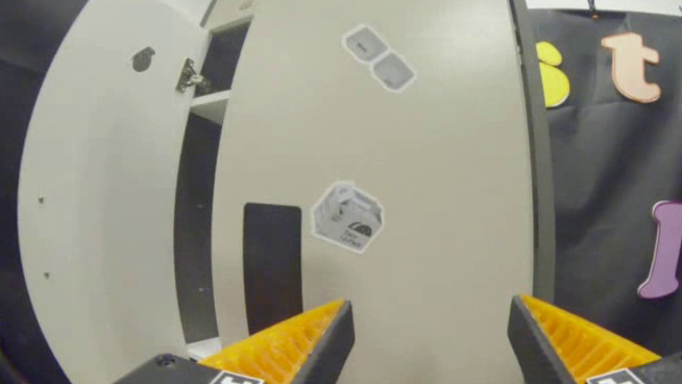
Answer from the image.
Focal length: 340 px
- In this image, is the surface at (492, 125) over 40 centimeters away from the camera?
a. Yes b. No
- b. No
